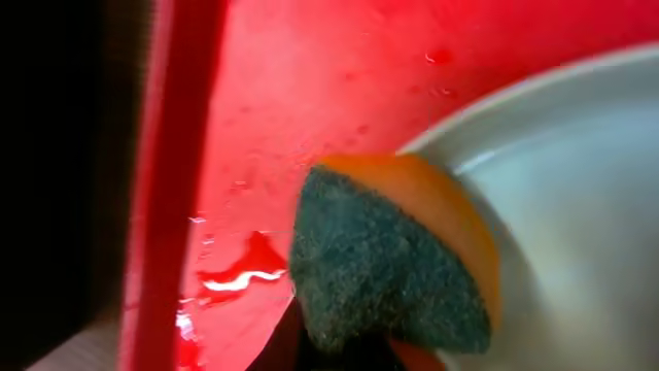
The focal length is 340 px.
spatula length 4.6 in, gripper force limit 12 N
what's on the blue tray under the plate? the tray is red, not blue
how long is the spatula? The spatula is 4.6 in long.
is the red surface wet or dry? wet, with drops and a puddle
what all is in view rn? An orange sponge with a dark green scouring side, a pale round plate, and a wet red tray.
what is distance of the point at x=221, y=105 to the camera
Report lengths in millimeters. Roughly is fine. It's roughly 124 millimetres from the lens.
